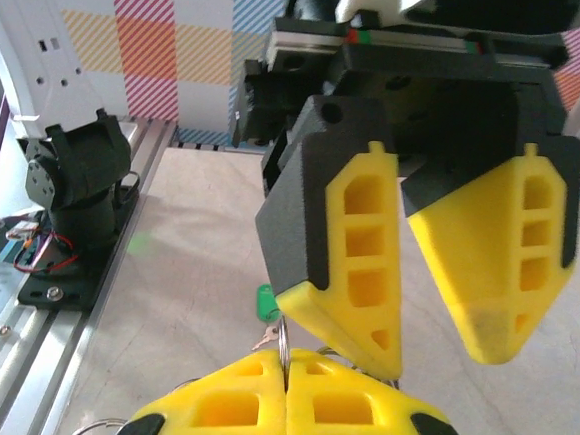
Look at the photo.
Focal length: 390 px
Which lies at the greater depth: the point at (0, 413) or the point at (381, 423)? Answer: the point at (0, 413)
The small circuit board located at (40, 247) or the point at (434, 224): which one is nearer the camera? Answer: the point at (434, 224)
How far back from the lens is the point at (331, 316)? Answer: 9.5cm
